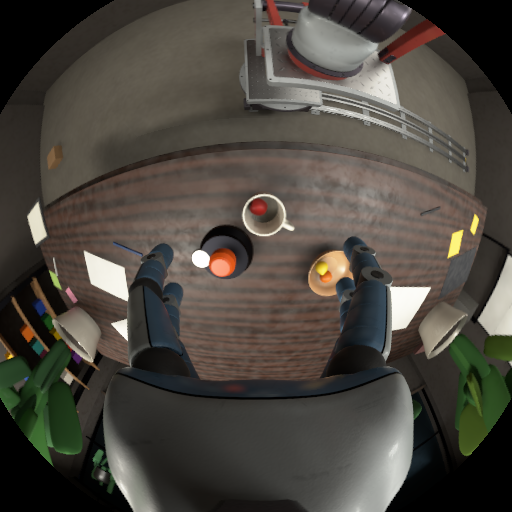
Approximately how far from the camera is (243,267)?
0.456 meters

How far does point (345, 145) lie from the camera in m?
0.955

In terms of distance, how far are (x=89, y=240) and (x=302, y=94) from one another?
120.1 centimetres

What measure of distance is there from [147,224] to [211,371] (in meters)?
0.826

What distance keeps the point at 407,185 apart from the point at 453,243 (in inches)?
19.67

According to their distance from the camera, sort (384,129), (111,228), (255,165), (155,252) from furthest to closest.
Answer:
(384,129) → (111,228) → (255,165) → (155,252)

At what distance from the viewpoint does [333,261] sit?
50.0cm

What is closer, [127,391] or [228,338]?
[127,391]

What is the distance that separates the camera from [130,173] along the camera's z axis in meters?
0.390

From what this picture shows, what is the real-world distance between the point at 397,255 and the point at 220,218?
2.023 ft

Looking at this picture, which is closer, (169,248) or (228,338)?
(169,248)

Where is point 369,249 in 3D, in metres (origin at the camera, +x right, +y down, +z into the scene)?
(0.075, -0.004, 0.100)

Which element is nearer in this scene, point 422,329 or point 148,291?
point 148,291

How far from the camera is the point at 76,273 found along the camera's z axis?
55.7cm

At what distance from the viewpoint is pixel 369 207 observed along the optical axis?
0.430 meters

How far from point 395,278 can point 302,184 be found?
0.524 metres

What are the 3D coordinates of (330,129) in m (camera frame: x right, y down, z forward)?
(0.509, -0.864, 0.913)

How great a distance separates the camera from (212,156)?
0.384 meters

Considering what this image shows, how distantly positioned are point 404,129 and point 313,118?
850 mm

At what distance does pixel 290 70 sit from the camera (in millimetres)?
219

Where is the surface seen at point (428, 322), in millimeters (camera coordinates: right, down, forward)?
(1014, 391, 626)

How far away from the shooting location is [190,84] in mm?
758

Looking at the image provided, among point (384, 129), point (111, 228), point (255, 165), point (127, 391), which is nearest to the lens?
point (127, 391)
